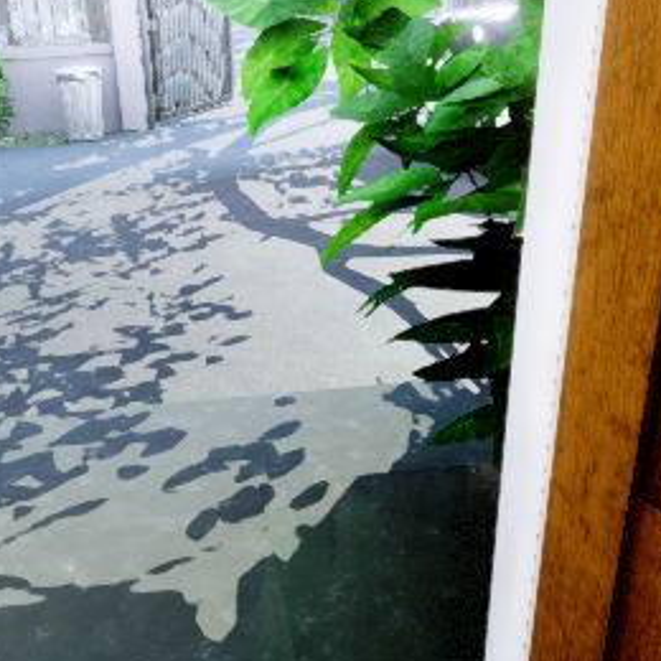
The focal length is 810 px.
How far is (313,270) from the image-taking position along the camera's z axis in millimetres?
5558

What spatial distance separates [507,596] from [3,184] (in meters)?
8.27

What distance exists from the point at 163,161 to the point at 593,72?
8862 mm

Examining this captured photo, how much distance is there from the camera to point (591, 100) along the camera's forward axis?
109 centimetres

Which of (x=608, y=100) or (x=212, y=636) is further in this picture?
(x=212, y=636)

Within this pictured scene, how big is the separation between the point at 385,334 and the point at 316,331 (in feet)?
1.23

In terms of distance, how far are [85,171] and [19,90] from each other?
3268 millimetres

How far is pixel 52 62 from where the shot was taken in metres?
11.3

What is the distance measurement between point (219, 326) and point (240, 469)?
1.80 metres

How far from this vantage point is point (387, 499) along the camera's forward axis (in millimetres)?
2423

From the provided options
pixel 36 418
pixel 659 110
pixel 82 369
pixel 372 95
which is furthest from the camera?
pixel 82 369

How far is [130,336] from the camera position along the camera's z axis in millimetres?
4497

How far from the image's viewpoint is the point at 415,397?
3.48m

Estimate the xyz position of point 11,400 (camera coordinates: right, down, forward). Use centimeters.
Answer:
(-156, 34, 377)

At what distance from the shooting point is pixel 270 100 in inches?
98.0

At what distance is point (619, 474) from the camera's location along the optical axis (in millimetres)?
1101

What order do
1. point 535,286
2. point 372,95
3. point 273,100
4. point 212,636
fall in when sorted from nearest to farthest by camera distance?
point 535,286 → point 212,636 → point 372,95 → point 273,100

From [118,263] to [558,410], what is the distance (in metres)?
4.96

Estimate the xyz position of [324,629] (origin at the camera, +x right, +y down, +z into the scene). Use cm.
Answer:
(-3, 71, 192)

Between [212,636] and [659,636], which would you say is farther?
[212,636]

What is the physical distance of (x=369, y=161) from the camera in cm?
908

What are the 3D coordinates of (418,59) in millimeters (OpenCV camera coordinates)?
(206, -677, 2106)

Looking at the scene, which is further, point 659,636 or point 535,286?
point 535,286
